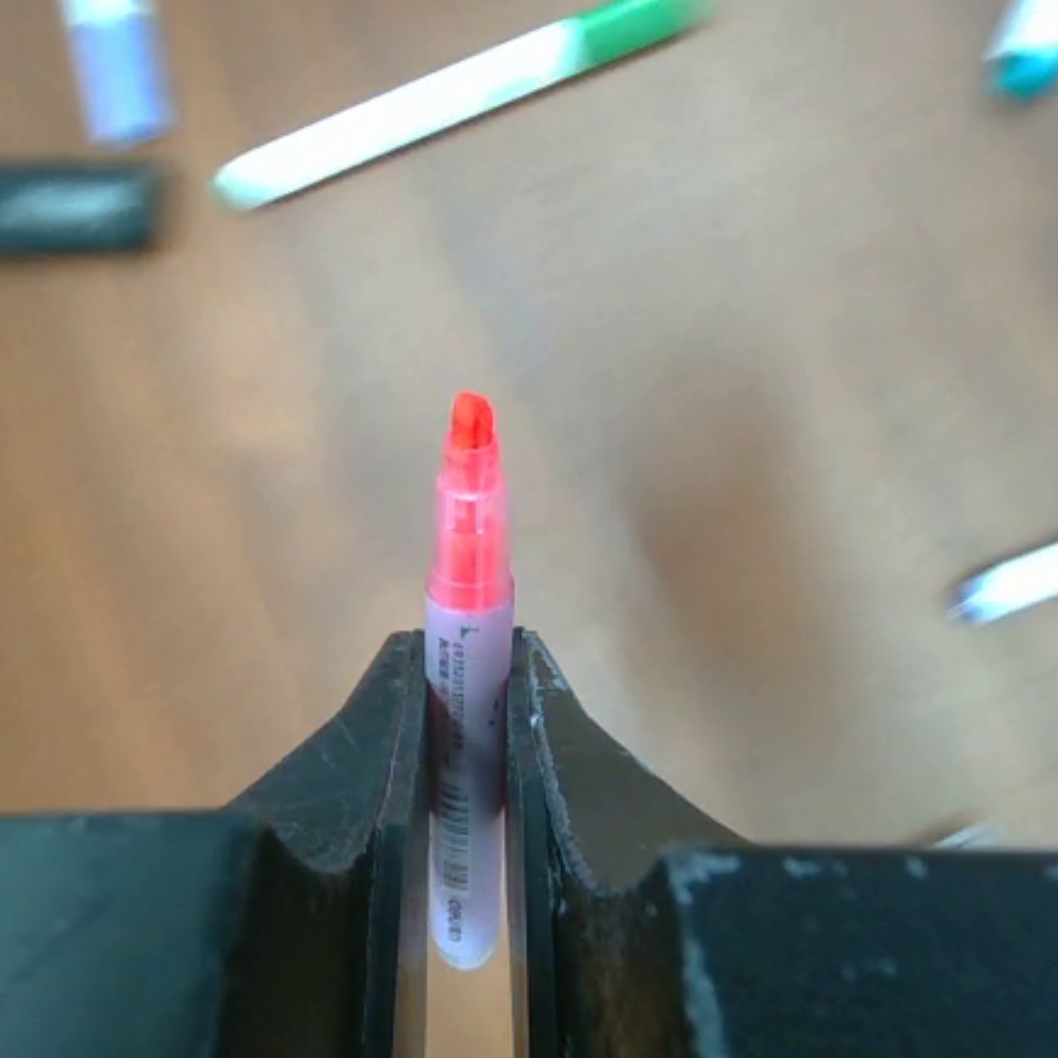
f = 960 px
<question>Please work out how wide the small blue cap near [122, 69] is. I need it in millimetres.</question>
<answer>24 millimetres.</answer>
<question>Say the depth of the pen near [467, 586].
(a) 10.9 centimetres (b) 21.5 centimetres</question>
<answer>a</answer>
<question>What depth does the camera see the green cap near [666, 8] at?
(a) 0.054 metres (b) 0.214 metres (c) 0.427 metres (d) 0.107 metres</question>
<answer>b</answer>
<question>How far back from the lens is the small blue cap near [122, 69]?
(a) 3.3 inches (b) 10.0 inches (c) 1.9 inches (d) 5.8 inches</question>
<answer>b</answer>
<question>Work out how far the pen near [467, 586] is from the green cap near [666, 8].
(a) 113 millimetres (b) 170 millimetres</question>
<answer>b</answer>
